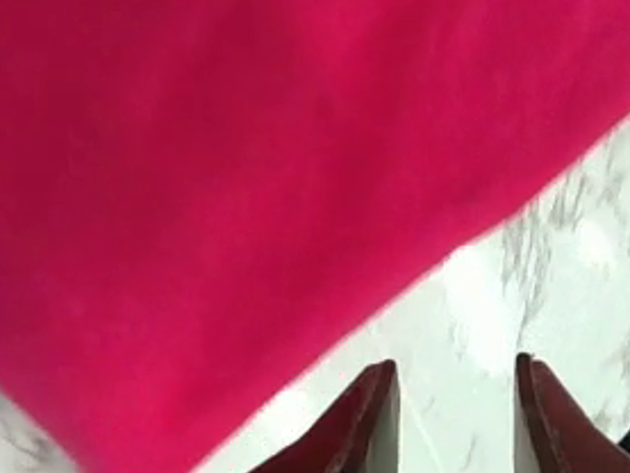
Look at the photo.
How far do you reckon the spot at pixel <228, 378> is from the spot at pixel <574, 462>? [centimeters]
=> 11.9
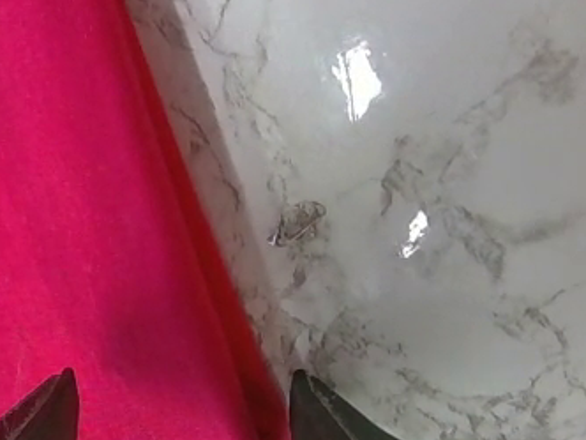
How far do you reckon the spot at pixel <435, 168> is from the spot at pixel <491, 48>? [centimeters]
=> 2.1
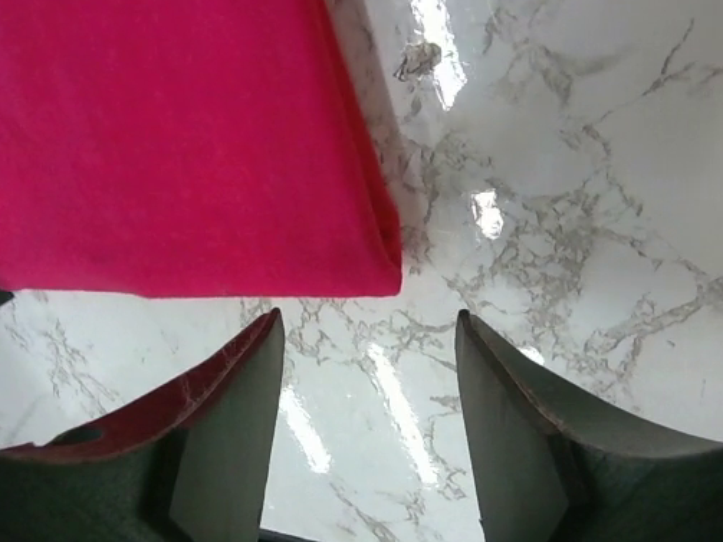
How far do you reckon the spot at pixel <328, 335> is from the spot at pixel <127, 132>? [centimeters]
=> 9.8
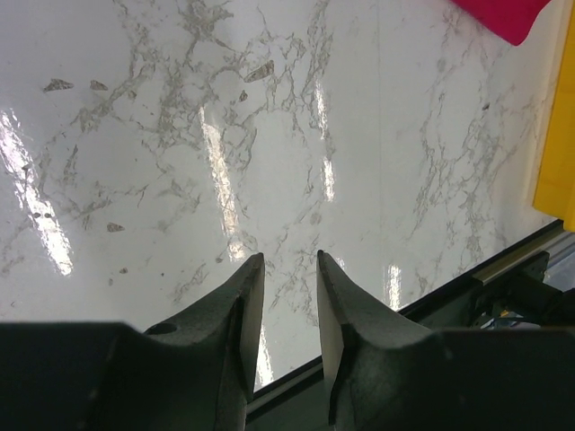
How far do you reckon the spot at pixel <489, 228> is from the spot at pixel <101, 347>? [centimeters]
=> 54.1
